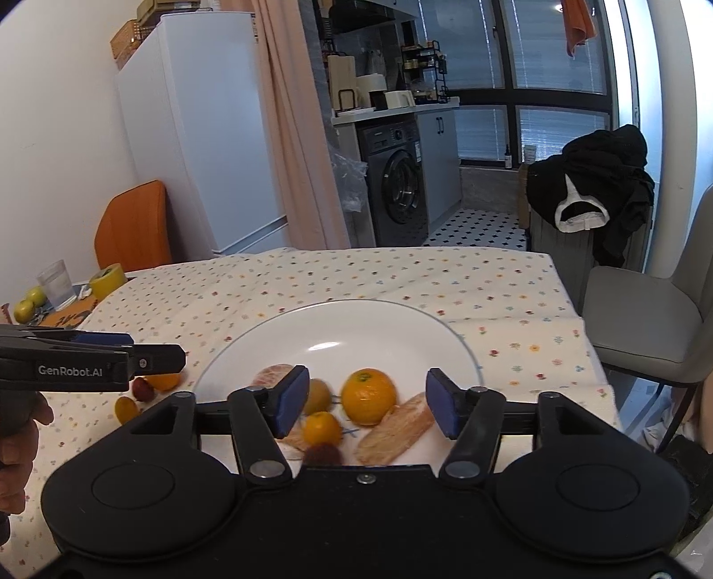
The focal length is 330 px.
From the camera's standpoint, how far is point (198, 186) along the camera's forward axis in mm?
916

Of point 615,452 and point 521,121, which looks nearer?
point 615,452

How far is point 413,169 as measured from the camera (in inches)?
74.97

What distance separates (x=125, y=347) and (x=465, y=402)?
0.580ft

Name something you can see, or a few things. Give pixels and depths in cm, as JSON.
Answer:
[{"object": "kumquat", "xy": [322, 429], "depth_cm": 19.8}, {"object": "white plate", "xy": [446, 339], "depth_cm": 23.9}, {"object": "mandarin", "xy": [368, 397], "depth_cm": 20.5}]

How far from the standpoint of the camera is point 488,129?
2.30 m

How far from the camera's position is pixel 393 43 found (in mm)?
2147

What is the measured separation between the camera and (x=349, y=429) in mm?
219

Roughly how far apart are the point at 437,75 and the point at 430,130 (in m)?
0.65

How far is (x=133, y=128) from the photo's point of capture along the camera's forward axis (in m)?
0.96

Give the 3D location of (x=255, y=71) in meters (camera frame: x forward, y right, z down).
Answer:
(0.953, -0.401, -0.802)

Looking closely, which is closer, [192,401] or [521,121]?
[192,401]

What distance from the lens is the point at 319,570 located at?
1.34 inches

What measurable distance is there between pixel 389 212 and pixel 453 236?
645mm

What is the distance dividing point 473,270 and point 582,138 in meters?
0.87

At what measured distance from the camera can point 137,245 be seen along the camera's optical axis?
1.02m

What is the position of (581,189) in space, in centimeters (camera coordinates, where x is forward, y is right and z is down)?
(81.1, 64.4, -31.7)

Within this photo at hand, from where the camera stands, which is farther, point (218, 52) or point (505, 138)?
point (505, 138)
